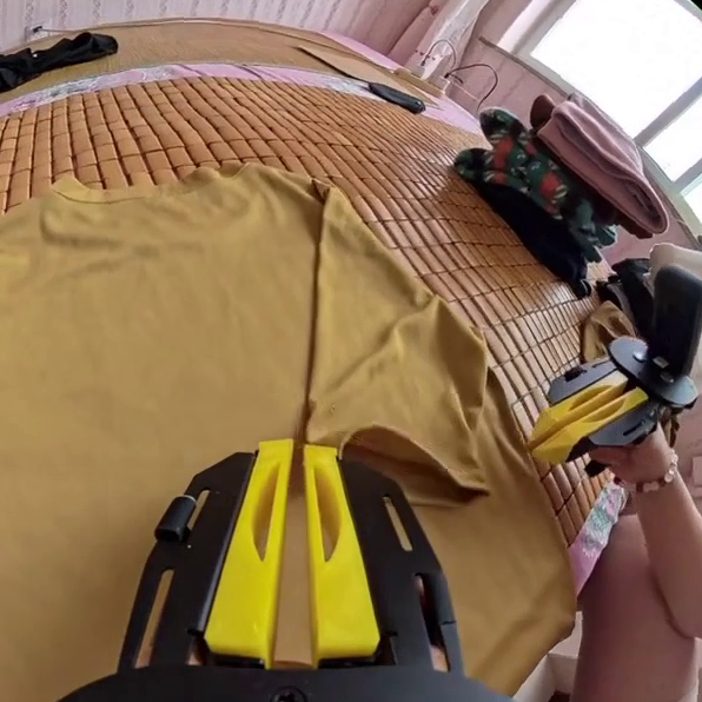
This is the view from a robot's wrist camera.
What depth does the camera see the point at (418, 421) at?

24.9 cm

Tell me the distance from the viewpoint to the point at (495, 562).

22.1 cm

how far apart the point at (418, 421) and the point at (145, 444)

19.2 cm

From where this photo was taken, how far away is the point at (541, 278)?

53.4 cm

Which is at a greater distance from the camera, the point at (145, 444) or the point at (439, 293)?

the point at (439, 293)

Is the camera more than 20 cm away from the point at (577, 309)? True or false?

true

Work out how far the point at (26, 556) is from the camera's viewpoint.

9.3 cm

how far away is the point at (495, 562) from the point at (26, 556)

32.9 cm

